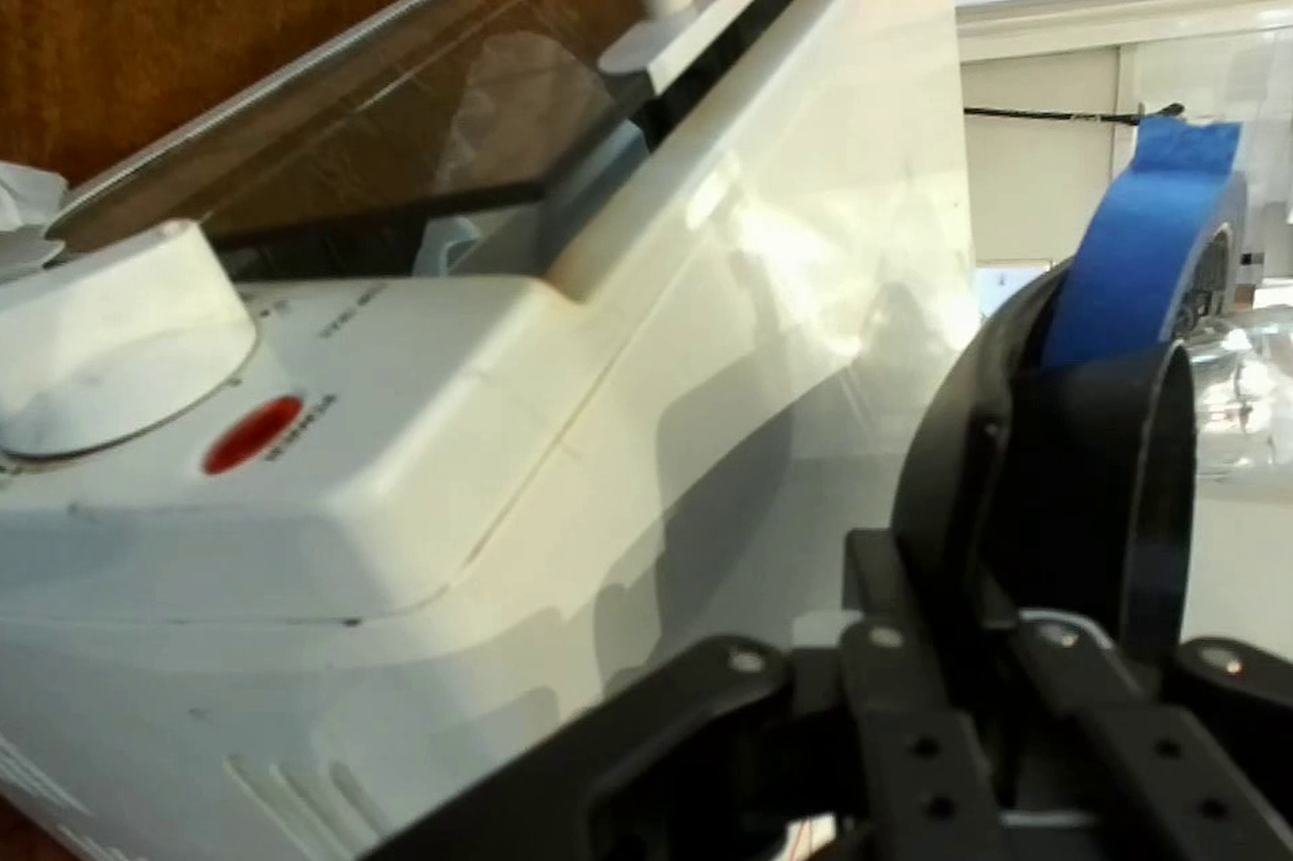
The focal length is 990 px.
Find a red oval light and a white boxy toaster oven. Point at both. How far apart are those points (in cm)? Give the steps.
Red oval light: pixel (251, 434), depth ≈ 13.3 cm
White boxy toaster oven: pixel (421, 539), depth ≈ 12.5 cm
Difference in the image plane ≈ 2.9 cm
Depth difference = 13.3 - 12.5 = 0.8 cm
Distance = √(difference in the image plane² + depth difference²) = √(2.9² + 0.8²) = 3.0 cm
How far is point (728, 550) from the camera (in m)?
0.205
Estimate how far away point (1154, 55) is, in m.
3.036
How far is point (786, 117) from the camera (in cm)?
22.5
